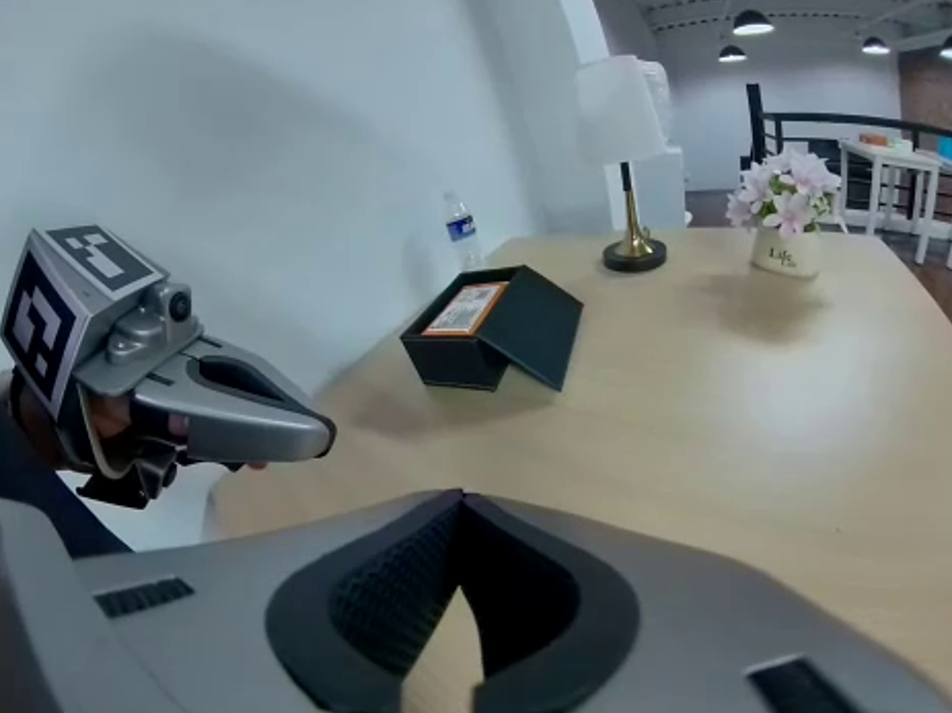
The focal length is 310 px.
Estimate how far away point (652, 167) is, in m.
1.337
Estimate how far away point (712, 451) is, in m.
0.237
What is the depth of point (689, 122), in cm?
307.4
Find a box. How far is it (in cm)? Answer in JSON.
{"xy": [506, 340], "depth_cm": 37.5}
